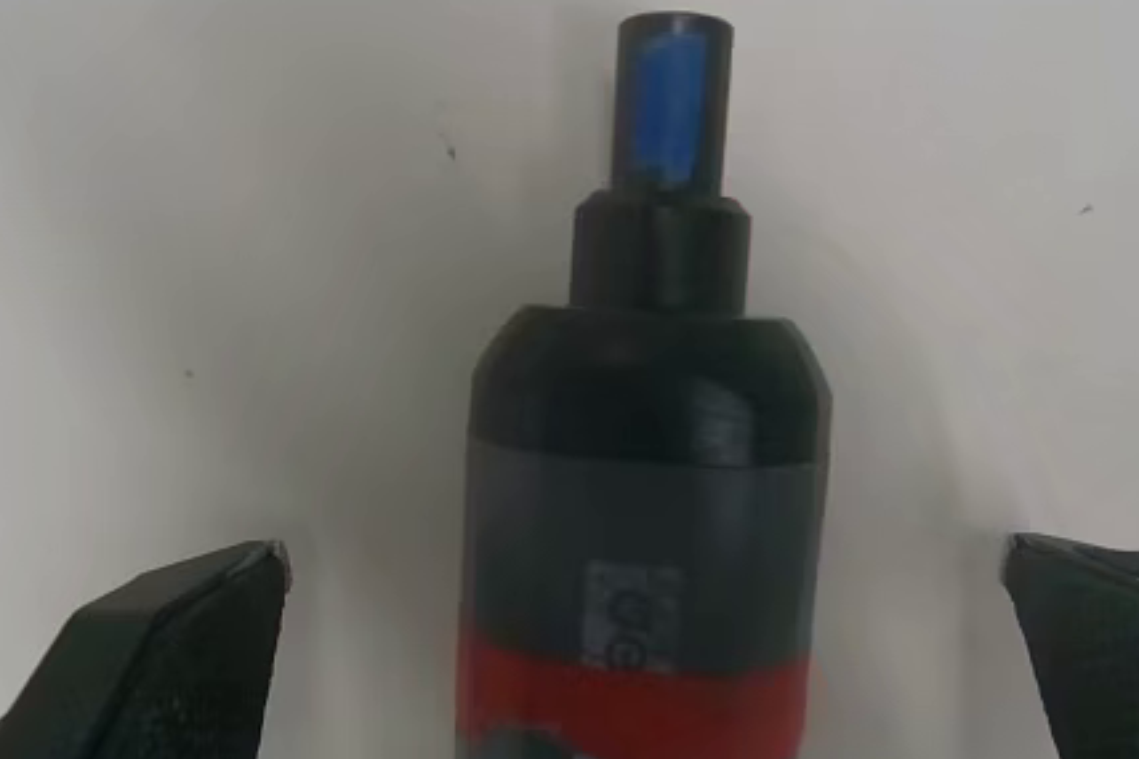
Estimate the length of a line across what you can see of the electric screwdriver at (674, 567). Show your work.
True size ≈ 3.0 cm
Opposite edges: (466, 558), (814, 574)
Apparent size = √((814 − 466)² + (574 − 558)²) = 348 px
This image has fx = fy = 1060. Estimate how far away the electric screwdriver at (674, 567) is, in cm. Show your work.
Distance = focal length × true size / apparent size = 1060 × 3.0 / 348 = 9.1 cm
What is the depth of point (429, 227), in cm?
11.1
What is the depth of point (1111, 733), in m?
0.09
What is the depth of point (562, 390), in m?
0.08
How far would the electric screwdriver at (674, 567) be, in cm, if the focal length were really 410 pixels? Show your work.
Distance = focal length × true size / apparent size = 410 × 3.0 / 348 = 3.5 cm
